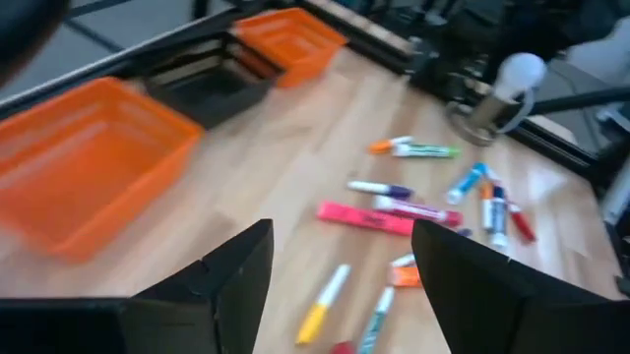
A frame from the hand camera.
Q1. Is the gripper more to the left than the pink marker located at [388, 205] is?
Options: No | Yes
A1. Yes

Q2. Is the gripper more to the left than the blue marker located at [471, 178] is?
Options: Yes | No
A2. Yes

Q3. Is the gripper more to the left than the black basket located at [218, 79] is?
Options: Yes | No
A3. No

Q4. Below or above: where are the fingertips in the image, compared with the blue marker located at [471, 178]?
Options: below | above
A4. below

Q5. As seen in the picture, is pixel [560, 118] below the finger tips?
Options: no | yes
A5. no

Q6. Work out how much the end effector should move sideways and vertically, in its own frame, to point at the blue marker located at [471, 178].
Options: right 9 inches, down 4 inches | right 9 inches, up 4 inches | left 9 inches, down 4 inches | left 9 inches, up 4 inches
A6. right 9 inches, down 4 inches

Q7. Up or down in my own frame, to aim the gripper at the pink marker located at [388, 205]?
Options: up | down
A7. down

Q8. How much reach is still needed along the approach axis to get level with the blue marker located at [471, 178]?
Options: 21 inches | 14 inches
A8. 14 inches

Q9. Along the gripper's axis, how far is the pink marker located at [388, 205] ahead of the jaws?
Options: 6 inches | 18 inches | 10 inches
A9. 10 inches

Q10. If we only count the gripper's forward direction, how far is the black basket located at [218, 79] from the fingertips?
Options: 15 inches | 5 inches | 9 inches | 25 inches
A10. 15 inches

